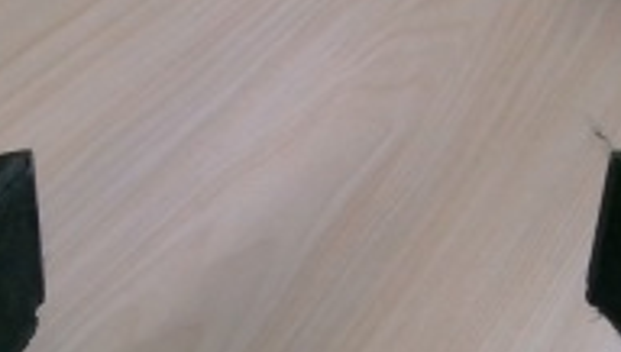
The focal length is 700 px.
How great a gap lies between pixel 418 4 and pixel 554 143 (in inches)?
3.45

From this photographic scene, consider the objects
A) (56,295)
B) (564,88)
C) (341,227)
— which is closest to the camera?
(56,295)

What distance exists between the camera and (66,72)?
0.283 meters

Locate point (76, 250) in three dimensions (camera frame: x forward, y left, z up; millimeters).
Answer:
(249, 85, -27)

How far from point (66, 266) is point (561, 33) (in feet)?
0.789

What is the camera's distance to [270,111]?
0.288 m

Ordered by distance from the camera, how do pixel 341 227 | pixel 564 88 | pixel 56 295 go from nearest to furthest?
pixel 56 295, pixel 341 227, pixel 564 88

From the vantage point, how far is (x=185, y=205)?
264 mm

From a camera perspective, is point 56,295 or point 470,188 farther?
point 470,188

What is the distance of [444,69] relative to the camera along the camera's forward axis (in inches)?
12.26

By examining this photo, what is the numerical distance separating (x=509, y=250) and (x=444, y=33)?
4.11 inches

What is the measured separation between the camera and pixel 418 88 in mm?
304

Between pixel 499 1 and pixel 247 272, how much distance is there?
181 millimetres

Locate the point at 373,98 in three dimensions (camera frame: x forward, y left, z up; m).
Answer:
(0.299, -0.026, 0.033)

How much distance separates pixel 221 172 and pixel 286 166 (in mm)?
26

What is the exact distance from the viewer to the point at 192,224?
26.1 cm

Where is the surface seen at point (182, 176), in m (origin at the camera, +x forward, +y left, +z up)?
(0.269, 0.050, 0.000)

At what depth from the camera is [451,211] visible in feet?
0.915

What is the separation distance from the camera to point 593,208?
289 mm

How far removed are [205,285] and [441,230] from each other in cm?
9.2

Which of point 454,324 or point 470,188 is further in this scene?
point 470,188

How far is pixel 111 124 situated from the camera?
275 mm
